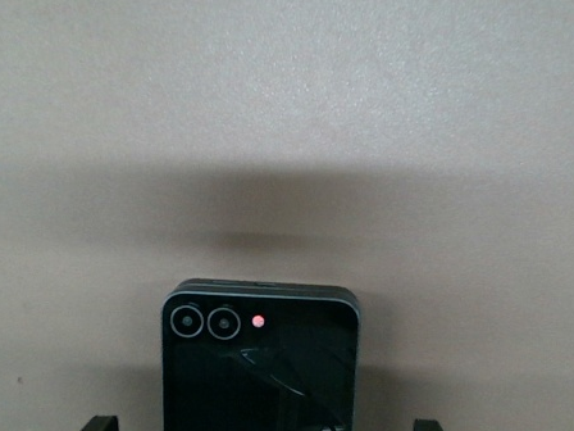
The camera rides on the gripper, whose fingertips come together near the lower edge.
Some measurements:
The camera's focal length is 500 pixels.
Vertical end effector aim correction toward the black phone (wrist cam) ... up
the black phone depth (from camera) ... 17.6 cm
